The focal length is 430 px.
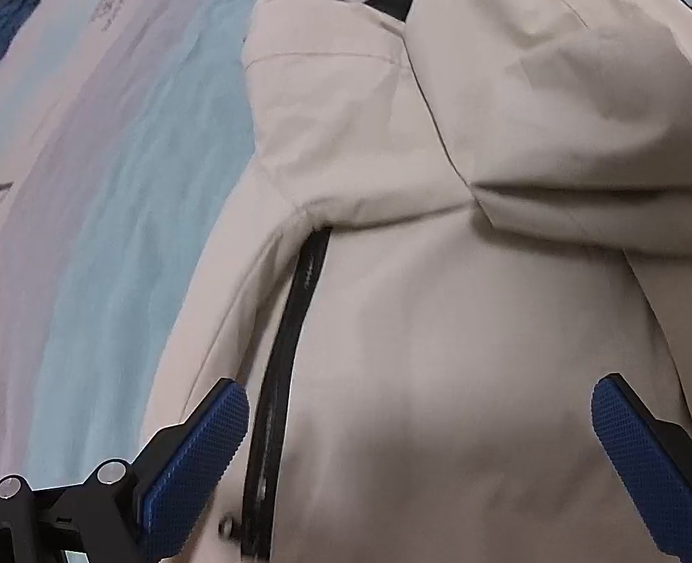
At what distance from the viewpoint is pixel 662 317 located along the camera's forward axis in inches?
6.36

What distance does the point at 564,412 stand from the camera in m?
0.156

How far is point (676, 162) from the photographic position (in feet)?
0.451

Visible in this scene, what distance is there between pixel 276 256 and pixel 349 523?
0.125 metres

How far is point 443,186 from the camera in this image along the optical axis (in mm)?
225

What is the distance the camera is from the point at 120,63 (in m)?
0.439

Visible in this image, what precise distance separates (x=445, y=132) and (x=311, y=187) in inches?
3.30

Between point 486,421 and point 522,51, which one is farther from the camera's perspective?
point 522,51

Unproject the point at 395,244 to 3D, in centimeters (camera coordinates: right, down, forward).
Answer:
(2.5, -1.9, 21.8)

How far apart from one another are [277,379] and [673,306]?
0.629 ft

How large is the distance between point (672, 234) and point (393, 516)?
180mm

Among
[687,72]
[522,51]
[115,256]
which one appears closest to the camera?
[687,72]

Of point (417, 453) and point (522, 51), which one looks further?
point (522, 51)

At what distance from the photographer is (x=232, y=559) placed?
152mm

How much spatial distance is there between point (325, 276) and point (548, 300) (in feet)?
0.360

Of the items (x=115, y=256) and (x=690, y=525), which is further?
(x=115, y=256)

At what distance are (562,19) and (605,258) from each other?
14.7 centimetres

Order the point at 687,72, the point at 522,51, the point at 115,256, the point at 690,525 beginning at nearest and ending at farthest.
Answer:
the point at 690,525 < the point at 687,72 < the point at 522,51 < the point at 115,256

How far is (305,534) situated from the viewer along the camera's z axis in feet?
0.506

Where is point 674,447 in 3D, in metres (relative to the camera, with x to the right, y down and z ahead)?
(0.067, 0.036, 0.065)

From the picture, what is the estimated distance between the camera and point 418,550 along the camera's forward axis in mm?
141

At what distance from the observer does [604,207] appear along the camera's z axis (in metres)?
0.166

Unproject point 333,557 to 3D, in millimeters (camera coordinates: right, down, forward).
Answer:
(-9, 110, 147)
